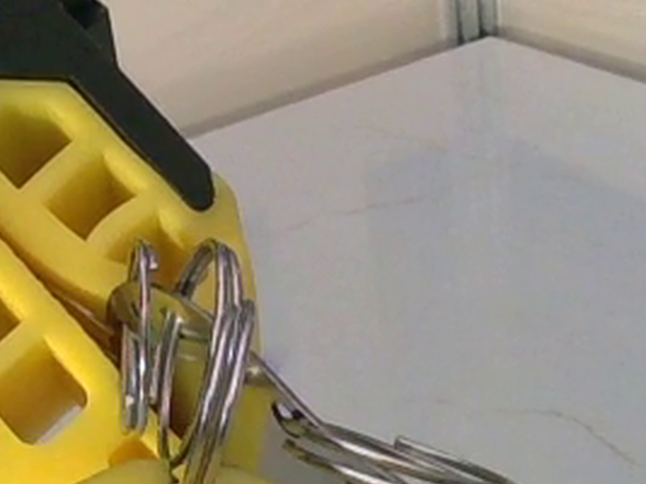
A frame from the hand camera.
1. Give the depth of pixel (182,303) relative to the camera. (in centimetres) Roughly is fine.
12 cm
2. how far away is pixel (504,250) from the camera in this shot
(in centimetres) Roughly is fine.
55 cm
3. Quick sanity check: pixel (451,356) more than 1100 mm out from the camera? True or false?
false
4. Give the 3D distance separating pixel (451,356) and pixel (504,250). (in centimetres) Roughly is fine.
10 cm
